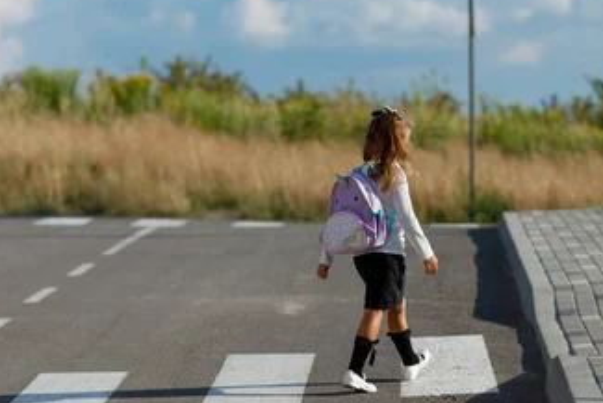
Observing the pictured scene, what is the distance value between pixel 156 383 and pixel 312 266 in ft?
19.3

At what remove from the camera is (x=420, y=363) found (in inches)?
391

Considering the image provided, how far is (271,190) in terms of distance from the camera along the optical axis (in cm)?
2287

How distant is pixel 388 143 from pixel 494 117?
23.4 m

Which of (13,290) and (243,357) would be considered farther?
(13,290)

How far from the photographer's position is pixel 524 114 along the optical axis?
3345cm

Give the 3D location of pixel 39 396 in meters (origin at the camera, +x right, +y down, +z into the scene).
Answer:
(-1.57, 1.17, 9.58)

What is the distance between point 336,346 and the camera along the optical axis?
11136 millimetres

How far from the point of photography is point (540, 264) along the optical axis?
13.4 m

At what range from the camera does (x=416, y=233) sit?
30.9ft

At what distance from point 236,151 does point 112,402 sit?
1678cm

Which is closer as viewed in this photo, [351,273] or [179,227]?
[351,273]

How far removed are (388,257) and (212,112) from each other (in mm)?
23423

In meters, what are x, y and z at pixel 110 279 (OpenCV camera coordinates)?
(-1.80, 0.74, 15.00)

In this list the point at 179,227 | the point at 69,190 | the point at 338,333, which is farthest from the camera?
the point at 69,190

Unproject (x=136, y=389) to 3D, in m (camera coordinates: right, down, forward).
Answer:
(-1.01, 1.15, 9.74)

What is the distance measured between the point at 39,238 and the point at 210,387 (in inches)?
381

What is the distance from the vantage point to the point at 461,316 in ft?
40.1

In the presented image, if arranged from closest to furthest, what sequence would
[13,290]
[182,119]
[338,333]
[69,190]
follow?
[338,333] → [13,290] → [69,190] → [182,119]

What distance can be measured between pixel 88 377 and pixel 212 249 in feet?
24.0

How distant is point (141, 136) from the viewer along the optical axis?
1067 inches

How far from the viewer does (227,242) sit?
18.2 m

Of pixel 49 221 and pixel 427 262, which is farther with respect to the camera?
pixel 49 221
